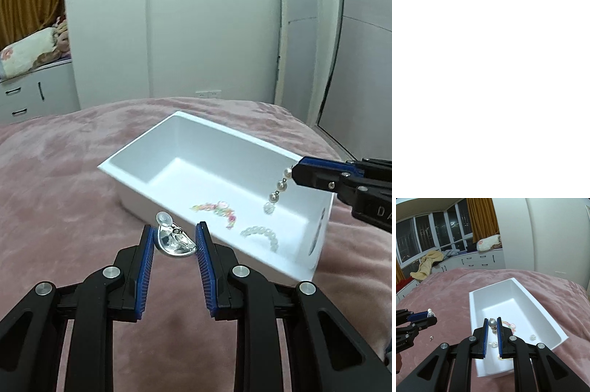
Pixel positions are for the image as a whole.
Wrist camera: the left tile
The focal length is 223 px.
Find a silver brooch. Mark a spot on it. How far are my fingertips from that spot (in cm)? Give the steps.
Where the fingertips would meet: pixel (171, 232), depth: about 13.1 cm
Silver brooch: pixel (174, 241), depth: about 11.3 cm
Forward = object depth - fingertip depth = 11.3 - 13.1 = -1.8 cm
Right of the fingertips: about 0.2 cm
Down from the fingertips: about 0.0 cm
Straight-line distance = sqrt(forward^2 + right^2 + down^2) = sqrt((-1.8)^2 + 0.2^2 + 0.0^2) = 1.8 cm
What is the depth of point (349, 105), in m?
1.188
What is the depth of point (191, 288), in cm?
25.1
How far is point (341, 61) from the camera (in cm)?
112.4
